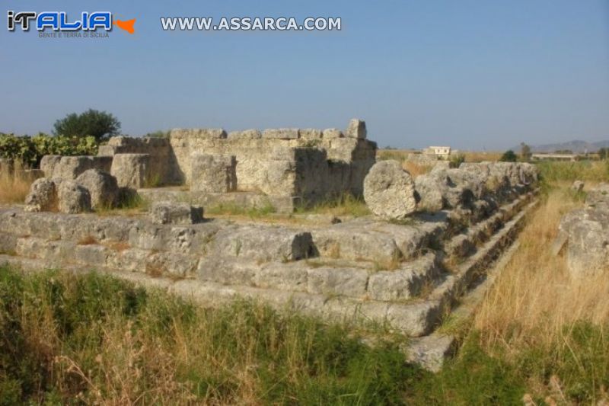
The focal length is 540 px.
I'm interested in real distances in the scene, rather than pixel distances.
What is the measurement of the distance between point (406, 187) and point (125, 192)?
527 centimetres

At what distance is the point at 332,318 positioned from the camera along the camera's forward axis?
5129 millimetres

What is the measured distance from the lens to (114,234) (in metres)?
7.18

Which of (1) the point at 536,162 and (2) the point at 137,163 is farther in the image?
(1) the point at 536,162

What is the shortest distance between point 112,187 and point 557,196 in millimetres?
13031

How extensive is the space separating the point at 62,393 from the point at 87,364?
34 cm

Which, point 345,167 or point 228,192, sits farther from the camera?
point 345,167

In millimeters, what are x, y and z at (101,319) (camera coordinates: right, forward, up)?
(-1995, 5312, -1145)

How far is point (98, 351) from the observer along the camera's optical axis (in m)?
4.82

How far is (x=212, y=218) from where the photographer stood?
7.77m

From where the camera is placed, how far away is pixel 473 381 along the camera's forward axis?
13.0 ft

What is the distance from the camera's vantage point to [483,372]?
4035mm

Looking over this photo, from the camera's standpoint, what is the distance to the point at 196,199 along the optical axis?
10.3 m

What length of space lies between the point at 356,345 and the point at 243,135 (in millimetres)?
10800

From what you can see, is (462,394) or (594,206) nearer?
(462,394)

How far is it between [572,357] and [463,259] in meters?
2.80

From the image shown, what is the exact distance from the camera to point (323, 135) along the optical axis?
14.4 m

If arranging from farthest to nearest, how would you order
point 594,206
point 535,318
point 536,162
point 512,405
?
1. point 536,162
2. point 594,206
3. point 535,318
4. point 512,405

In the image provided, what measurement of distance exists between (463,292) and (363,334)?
5.49 ft

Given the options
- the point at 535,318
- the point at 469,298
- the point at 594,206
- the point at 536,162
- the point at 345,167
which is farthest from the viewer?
the point at 536,162

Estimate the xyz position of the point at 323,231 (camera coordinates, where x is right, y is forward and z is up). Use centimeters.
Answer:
(23, 635, -34)

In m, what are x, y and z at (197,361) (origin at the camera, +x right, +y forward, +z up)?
(-0.88, 4.44, -1.30)

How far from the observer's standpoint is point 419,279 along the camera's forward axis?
17.6 feet
